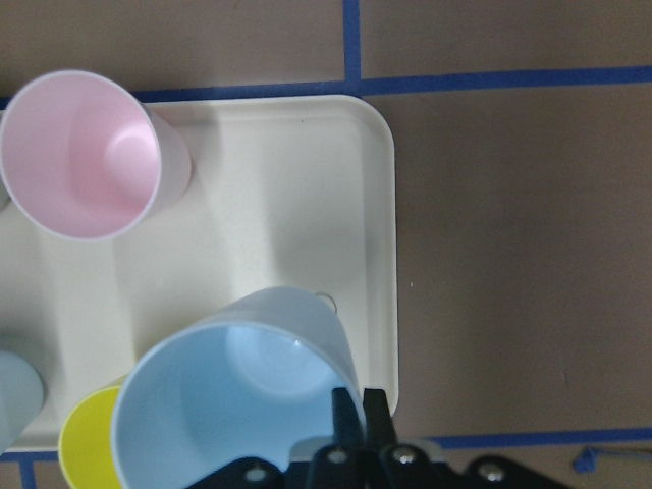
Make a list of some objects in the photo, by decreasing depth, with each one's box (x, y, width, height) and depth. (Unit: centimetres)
white tray: [0, 96, 398, 354]; 30.4 cm
pink cup: [0, 70, 192, 170]; 27.4 cm
yellow cup: [58, 379, 65, 110]; 25.4 cm

